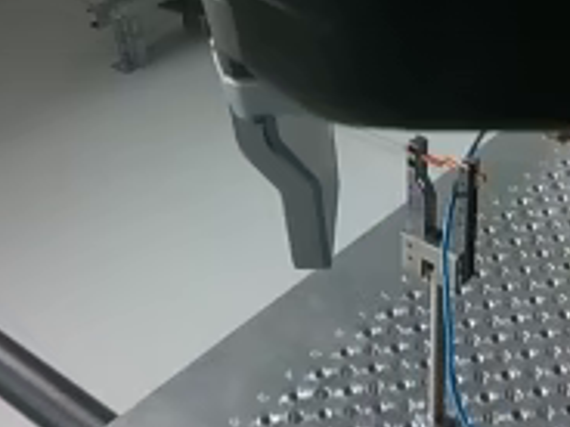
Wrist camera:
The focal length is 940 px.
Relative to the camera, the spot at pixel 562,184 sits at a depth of 0.62 m.
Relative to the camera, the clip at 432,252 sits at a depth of 0.39 m.
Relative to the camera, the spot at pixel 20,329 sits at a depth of 1.62 m.
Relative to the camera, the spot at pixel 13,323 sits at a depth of 1.63 m.
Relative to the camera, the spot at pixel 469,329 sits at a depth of 0.52 m.
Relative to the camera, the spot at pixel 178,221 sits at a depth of 1.79 m.
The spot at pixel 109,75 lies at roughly 2.26 m from the camera.
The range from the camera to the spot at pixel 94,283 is 1.69 m.
